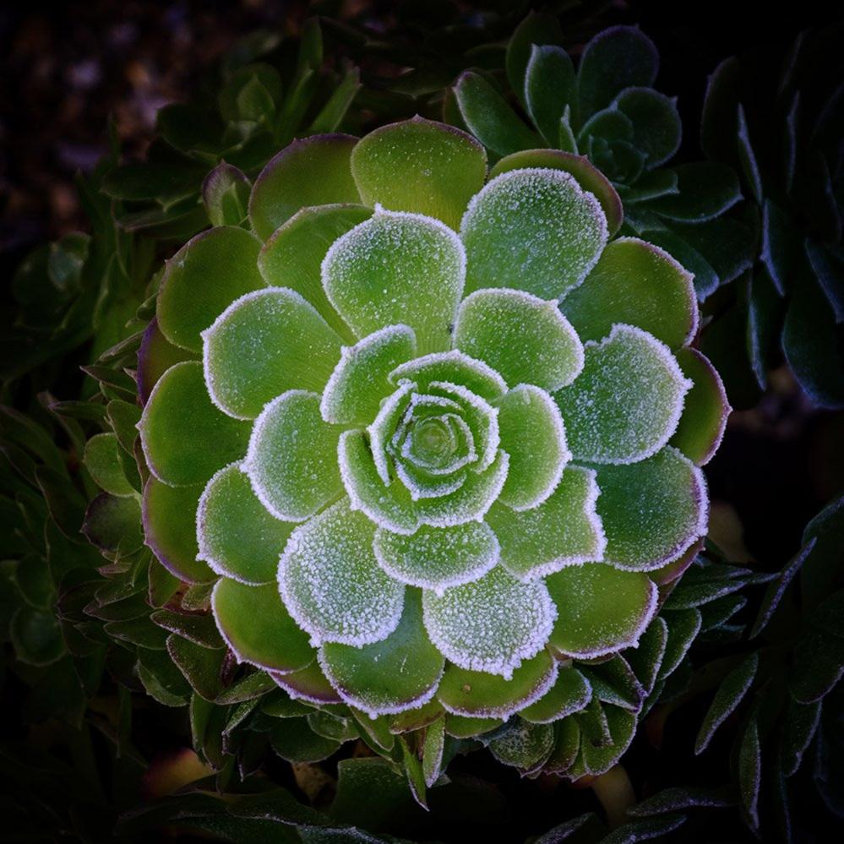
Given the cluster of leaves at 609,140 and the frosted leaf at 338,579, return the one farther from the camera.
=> cluster of leaves
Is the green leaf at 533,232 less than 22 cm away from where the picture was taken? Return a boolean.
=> false
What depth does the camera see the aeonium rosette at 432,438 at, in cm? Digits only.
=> 28.5
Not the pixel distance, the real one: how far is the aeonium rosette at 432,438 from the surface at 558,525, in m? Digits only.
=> 0.035
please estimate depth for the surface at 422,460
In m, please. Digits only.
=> 0.286
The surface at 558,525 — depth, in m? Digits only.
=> 0.290
